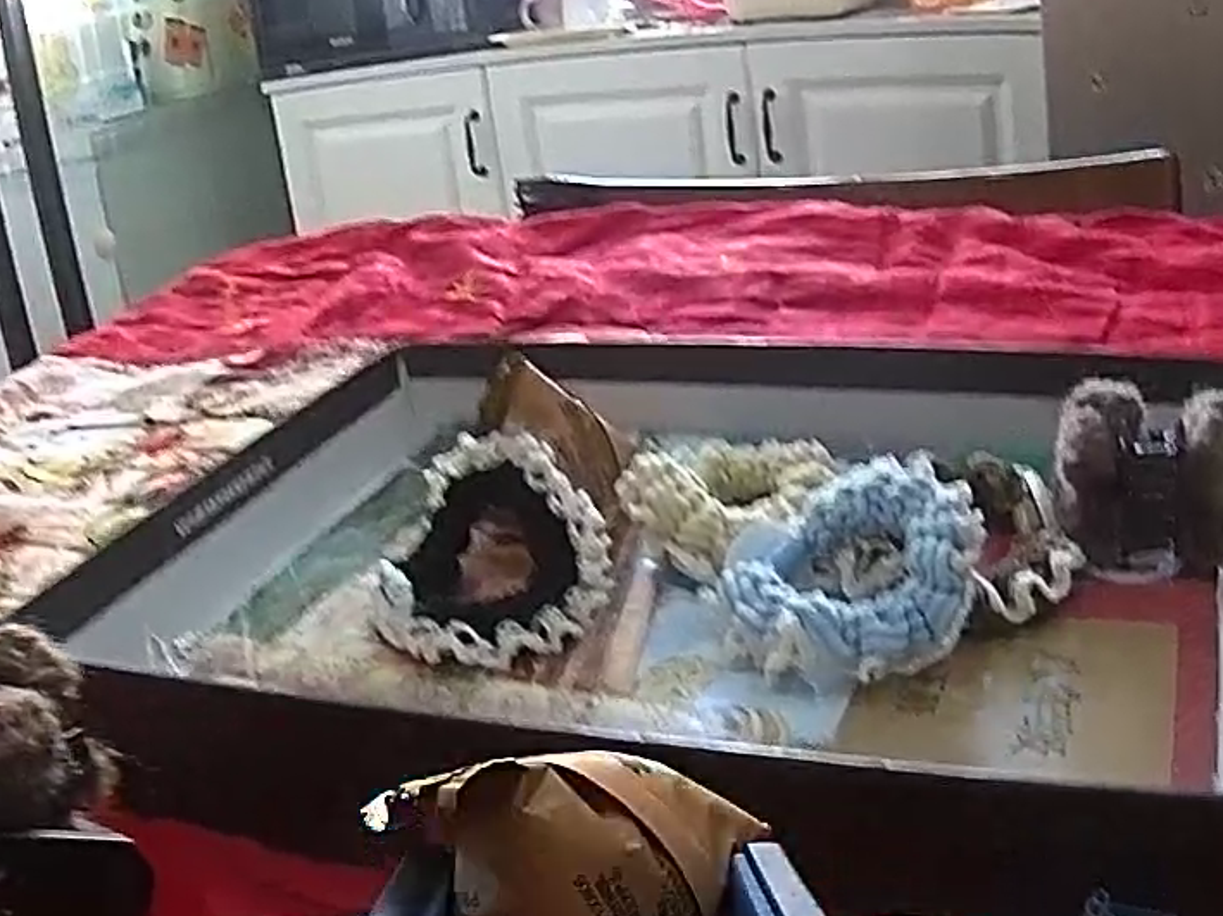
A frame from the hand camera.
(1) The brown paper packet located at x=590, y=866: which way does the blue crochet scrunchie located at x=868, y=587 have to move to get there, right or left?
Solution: Left
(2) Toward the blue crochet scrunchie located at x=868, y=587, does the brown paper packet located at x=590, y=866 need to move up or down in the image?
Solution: Up
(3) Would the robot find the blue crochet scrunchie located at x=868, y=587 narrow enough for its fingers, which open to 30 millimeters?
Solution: No
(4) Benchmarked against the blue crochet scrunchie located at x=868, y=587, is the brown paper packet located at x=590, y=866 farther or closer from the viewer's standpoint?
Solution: Closer
